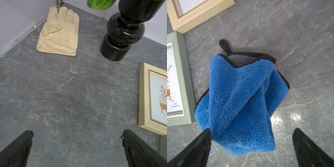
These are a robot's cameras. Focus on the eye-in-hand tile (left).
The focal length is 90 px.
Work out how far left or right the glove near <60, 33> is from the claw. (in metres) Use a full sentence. The horizontal offset in the image from the tool tip to the glove near <60, 33> is 0.050 m left.
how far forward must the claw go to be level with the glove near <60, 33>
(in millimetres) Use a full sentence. The gripper's remaining advance to be level with the glove near <60, 33> is 320 mm.
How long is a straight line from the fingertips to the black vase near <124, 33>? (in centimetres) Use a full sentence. The black vase near <124, 33> is located 25.8 cm from the end effector's fingertips.
